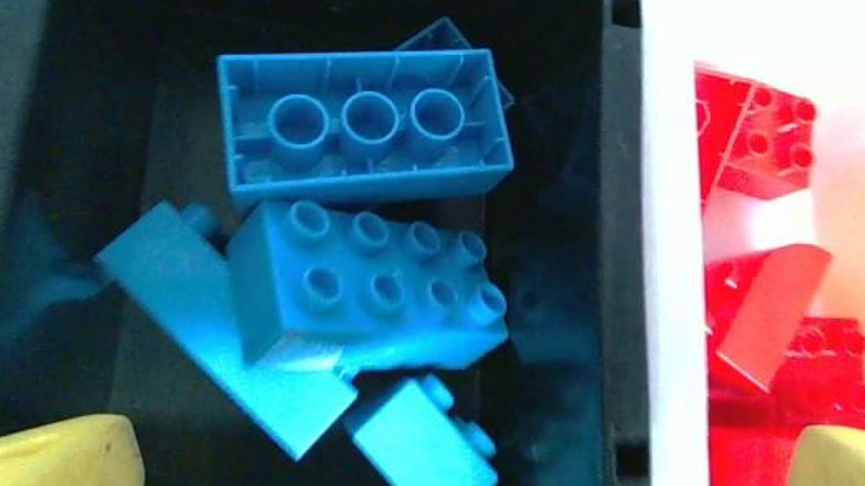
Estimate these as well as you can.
What is the length of the blue brick at (347, 292) at its widest or tallest, whichever is longer? -> 63 mm.
Any idea how wide the blue brick at (347, 292) is? -> 37 mm.
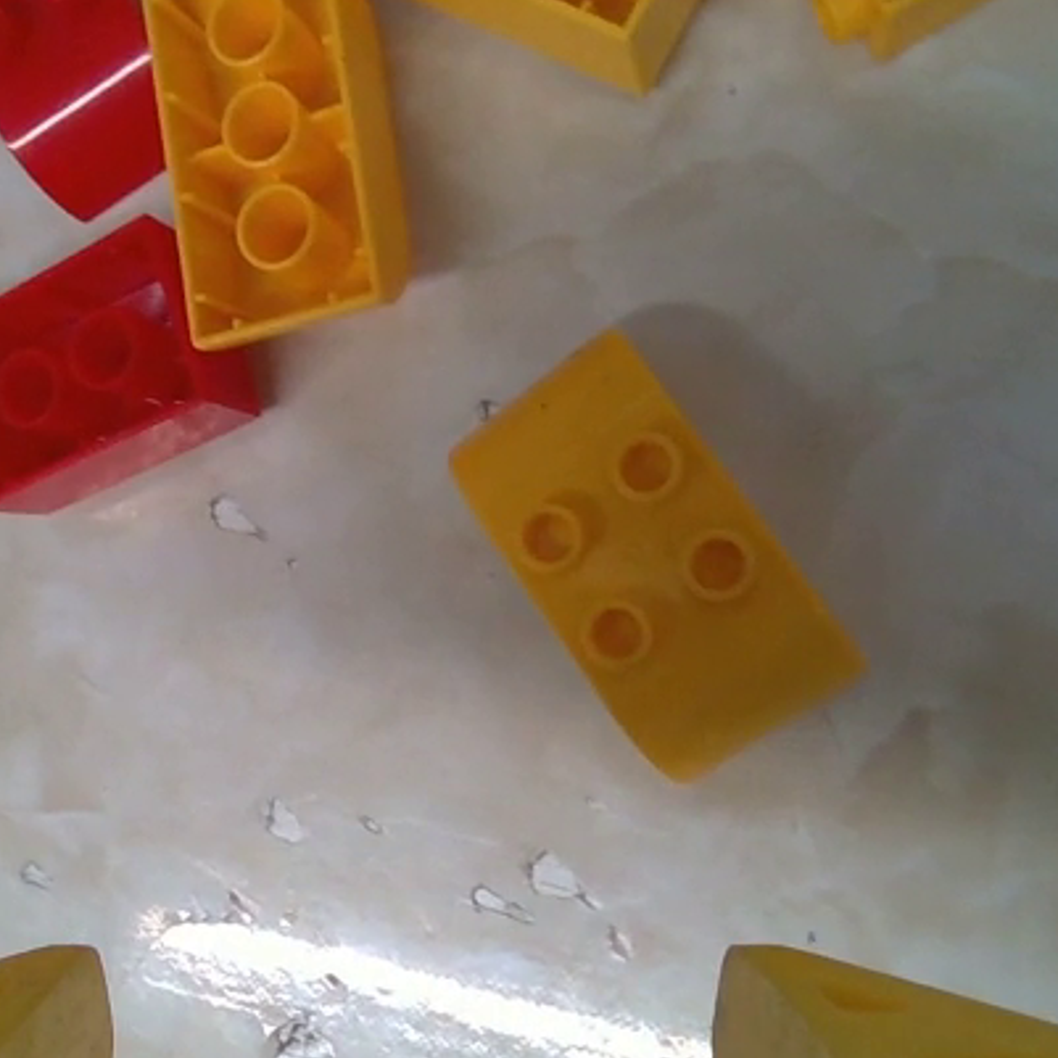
What is the length of the orange lego at (631, 539) at its widest or tallest, whichever is longer? -> 59 mm.
Any idea how wide the orange lego at (631, 539) is? -> 30 mm.
